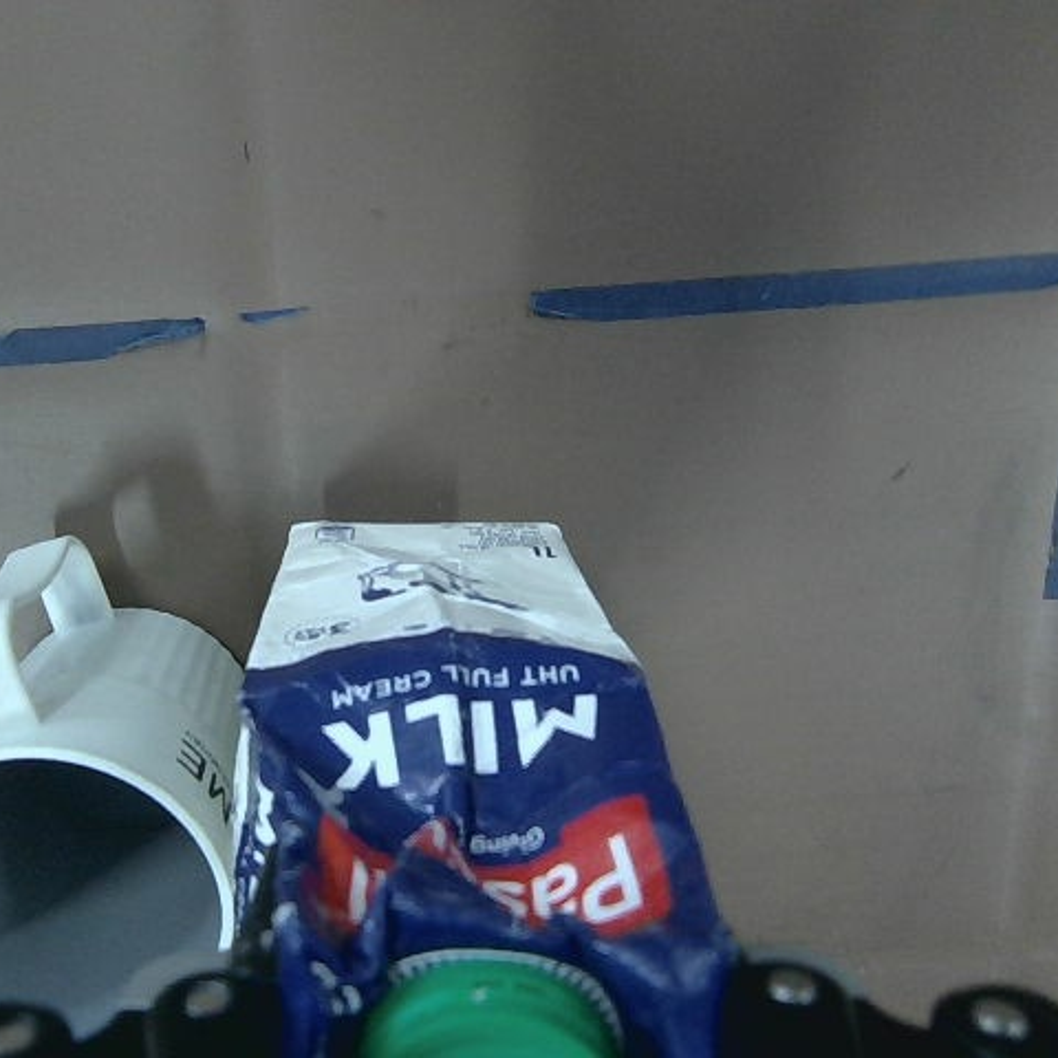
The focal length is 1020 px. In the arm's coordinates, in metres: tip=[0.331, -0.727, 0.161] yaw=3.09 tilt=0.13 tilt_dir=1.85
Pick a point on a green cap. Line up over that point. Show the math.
Green cap: at (481, 1021)
Where the gripper would land: (413, 607)
Gap right in the picture ~ -0.003 m
Gap up in the picture ~ 0.011 m (measured parallel to the ground, though from here the point appears below the landing spot)
Picture right, in the arm's axes = (cos(yaw), sin(yaw)) = (cos(3.09), sin(3.09)) = (-0.999, 0.052)
Picture up, in the arm's axes = (-sin(yaw), cos(yaw)) = (-0.052, -0.999)
Move = gap right * picture right + gap up * picture up = -0.003 * (-0.999, 0.052) + 0.011 * (-0.052, -0.999) = (0.002, -0.011) m
New position = tip + move = (0.331, -0.727) + (0.002, -0.011) = (0.333, -0.738) m
Distance to move = sqrt(0.002**2 + (-0.011)**2) = 0.011 m
Already lined up (within 0.02 m)? 0.011 < 0.02, so yes
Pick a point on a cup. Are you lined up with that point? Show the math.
Cup: at (67, 847)
Where the gripper would land: (413, 607)
Gap right in the picture ~ -0.105 m
Gap up in the picture ~ -0.064 m
Picture right, in the arm's axes = (cos(yaw), sin(yaw)) = (cos(3.09), sin(3.09)) = (-0.999, 0.052)
Picture up, in the arm's axes = (-sin(yaw), cos(yaw)) = (-0.052, -0.999)
Move = gap right * picture right + gap up * picture up = -0.105 * (-0.999, 0.052) + (-0.064) * (-0.052, -0.999) = (0.108, 0.058) m
New position = tip + move = (0.331, -0.727) + (0.108, 0.058) = (0.439, -0.669) m
Distance to move = sqrt(0.108**2 + 0.058**2) = 0.123 m
Lined up (within 0.02 m)? 0.123 >= 0.02, so no
